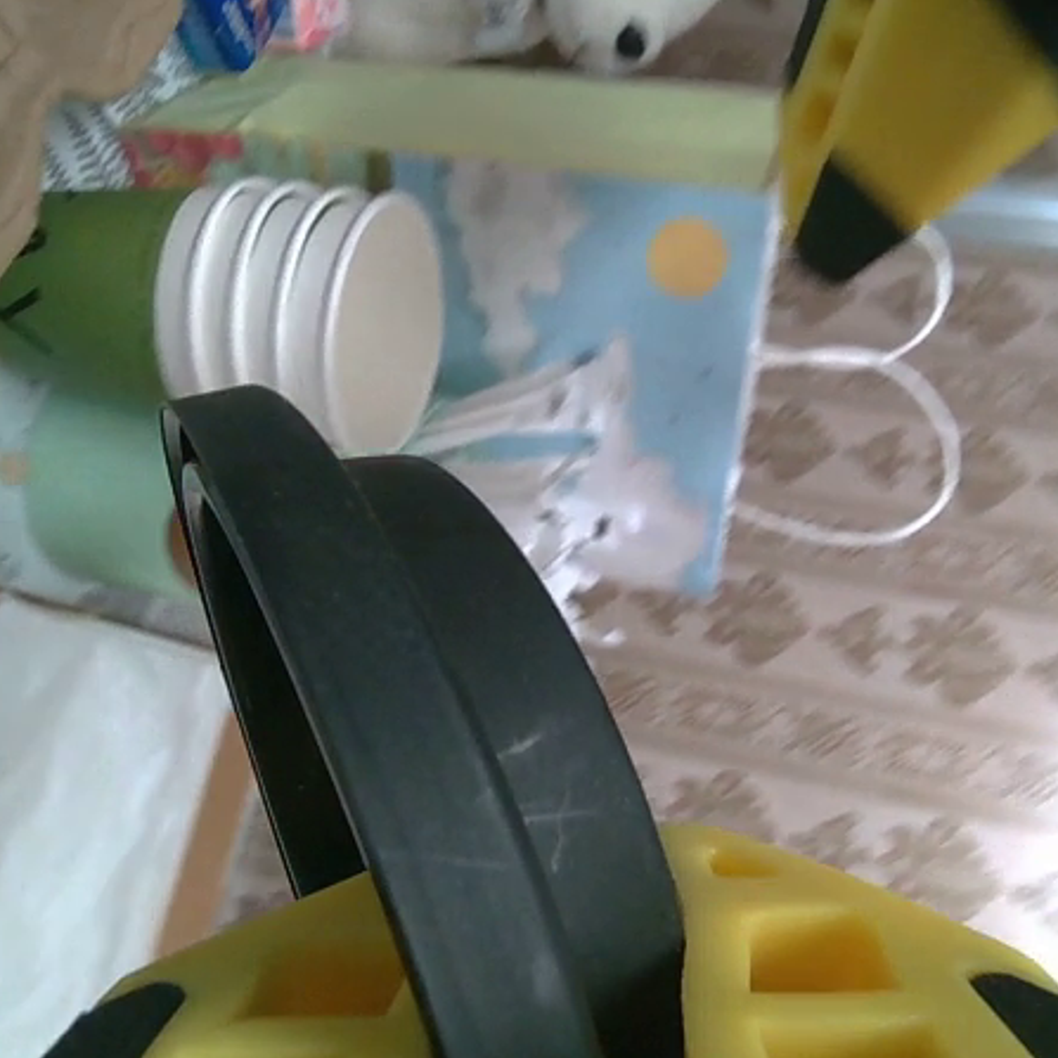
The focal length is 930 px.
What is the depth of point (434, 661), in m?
0.055
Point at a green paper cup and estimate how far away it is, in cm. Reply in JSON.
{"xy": [69, 315], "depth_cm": 29.7}
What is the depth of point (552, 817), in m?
0.060
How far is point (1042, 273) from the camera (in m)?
0.727
